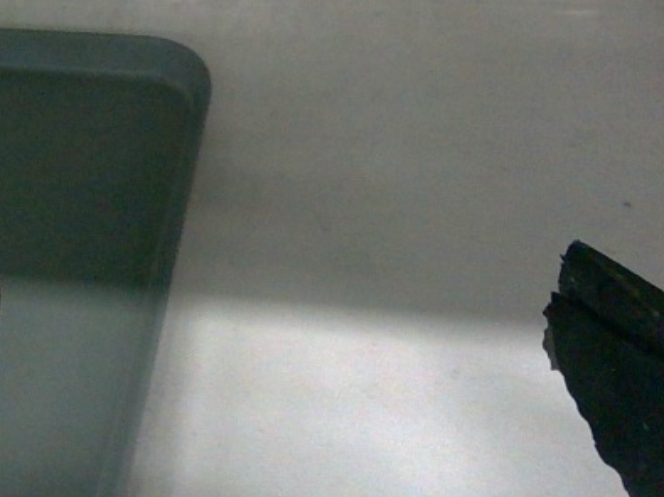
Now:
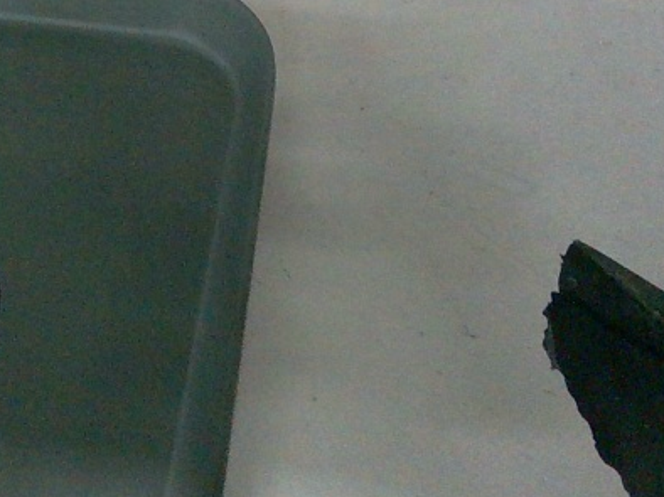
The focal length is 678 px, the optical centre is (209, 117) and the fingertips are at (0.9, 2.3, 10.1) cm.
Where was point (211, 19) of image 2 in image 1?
[174, 63]
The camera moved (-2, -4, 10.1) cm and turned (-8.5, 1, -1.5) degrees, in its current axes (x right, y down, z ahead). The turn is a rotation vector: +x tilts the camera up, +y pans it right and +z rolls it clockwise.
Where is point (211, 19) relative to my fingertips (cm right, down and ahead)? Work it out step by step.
In image 1: (174, 63)
Lens distortion: small
Corrected for the turn = (174, 63) rotated by (8.5, -1, 1.5) degrees = (164, -41)
Parallax in y = -41 - 19 = -60 px
Pixels from centre = -41 - 117 = -158 px
Depth = (focal length * move down - pixels from centre * move ahead) / parallax = (678 * (-4) - (-158) * 10.1) / (-60) = (-2712 - (-1595.8)) / (-60) = -1116.2 / (-60) = 18.6 cm
Right of the camera = (x - centre x) * depth / focal length = (211 - 209) * 18.6 / 678 = 0.1 cm
Down from the camera = (y - centre y) * depth / focal length = (19 - 117) * 18.6 / 678 = -2.7 cm
From the fingertips = (right, down, depth) - fingertips = (0.1, -2.7, 18.6) - (0.9, 2.3, 10.1) = (-0.8, -5.0, 8.5) cm
Is that point where the fingertips would close? no
